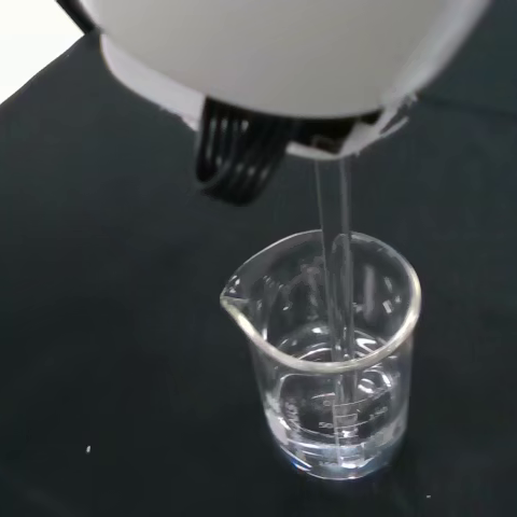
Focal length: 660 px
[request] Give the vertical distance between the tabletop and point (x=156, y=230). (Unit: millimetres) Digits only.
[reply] 0
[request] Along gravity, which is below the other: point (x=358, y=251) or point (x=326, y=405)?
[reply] point (x=326, y=405)
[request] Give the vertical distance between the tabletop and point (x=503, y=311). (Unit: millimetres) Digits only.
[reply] 0
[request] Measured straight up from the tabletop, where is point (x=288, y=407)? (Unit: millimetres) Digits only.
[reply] 59
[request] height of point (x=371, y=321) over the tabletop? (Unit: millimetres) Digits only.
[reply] 51
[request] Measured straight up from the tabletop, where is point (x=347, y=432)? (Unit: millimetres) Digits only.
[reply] 45
